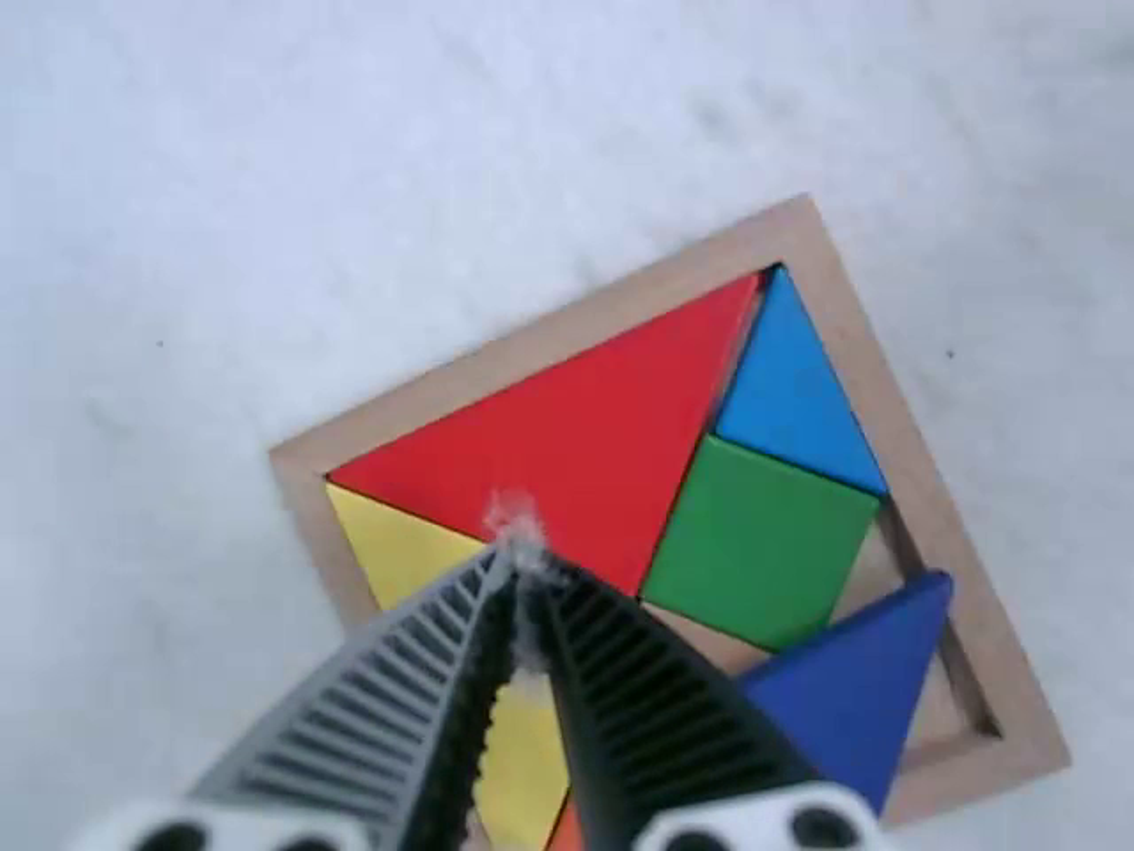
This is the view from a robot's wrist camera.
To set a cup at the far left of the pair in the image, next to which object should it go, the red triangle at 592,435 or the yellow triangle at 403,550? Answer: the yellow triangle
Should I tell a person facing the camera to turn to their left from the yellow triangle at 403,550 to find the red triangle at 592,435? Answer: yes
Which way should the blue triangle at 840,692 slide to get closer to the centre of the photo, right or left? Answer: left
